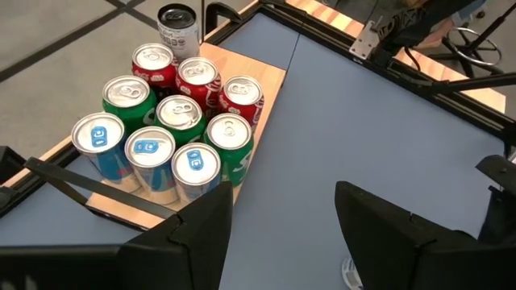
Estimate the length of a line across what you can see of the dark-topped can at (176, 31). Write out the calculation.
Actual span ≈ 5.6 cm
Endpoints: (160, 35), (198, 28)
Span in the image = √((198 - 160)² + (35 - 28)²) = 39 px
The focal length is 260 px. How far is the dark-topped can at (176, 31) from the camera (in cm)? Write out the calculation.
Depth = focal length · actual span / span in the image = 260 · 5.6 / 39 = 37.3 cm
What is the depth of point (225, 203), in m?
0.088
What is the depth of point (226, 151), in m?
0.316
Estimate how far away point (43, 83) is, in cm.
138.5
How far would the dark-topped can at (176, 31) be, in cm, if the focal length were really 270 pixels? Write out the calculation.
Depth = focal length · actual span / span in the image = 270 · 5.6 / 39 = 38.8 cm
